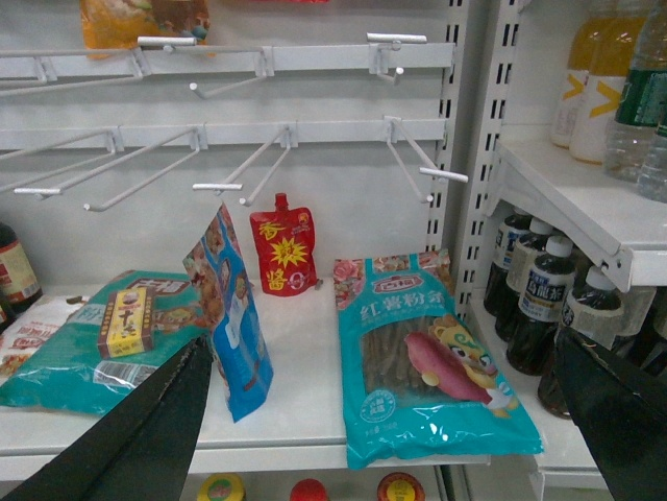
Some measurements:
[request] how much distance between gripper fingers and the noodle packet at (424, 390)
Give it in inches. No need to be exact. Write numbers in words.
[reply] sixteen inches
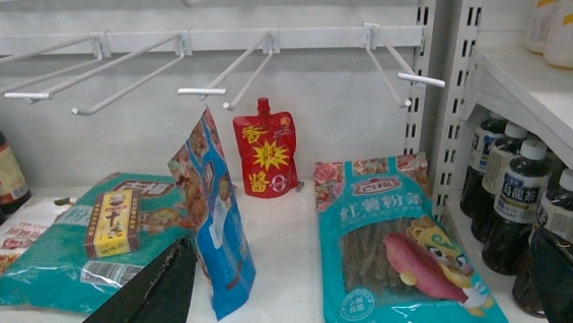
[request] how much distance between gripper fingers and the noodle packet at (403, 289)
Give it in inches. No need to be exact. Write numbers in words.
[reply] sixteen inches
